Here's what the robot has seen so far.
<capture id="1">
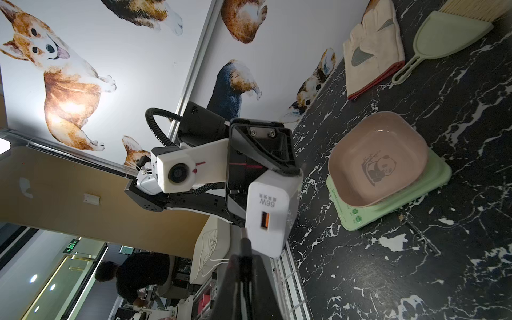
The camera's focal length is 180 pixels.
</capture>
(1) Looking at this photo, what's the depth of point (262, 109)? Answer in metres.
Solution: 0.71
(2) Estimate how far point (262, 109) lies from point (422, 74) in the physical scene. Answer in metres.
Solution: 0.46
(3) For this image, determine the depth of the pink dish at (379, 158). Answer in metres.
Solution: 0.32
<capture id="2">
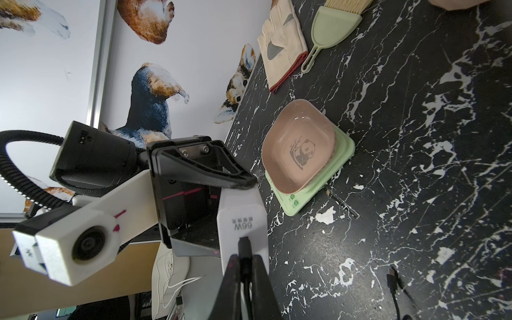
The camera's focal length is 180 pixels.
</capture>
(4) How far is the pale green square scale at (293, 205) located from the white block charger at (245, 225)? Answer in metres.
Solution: 0.28
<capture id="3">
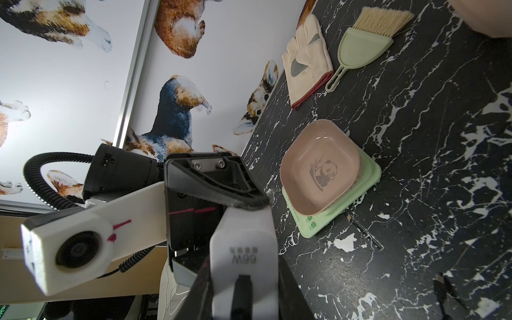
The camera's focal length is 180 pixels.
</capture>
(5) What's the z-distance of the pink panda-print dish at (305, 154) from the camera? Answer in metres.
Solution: 0.37
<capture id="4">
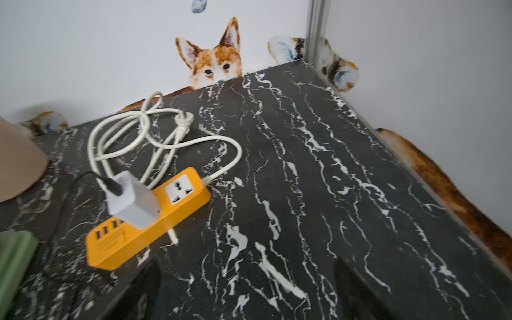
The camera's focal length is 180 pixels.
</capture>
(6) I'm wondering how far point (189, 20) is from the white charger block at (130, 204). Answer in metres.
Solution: 0.38
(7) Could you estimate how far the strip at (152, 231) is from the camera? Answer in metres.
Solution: 0.23
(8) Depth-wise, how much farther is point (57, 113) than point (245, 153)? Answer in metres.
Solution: 0.12
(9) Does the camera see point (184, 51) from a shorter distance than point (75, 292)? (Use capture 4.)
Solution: no
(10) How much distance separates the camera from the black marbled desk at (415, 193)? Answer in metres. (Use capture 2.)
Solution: 0.23
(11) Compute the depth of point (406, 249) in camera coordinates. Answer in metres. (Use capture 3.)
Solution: 0.24
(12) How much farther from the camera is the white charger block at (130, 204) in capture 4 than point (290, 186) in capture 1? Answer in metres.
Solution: 0.08
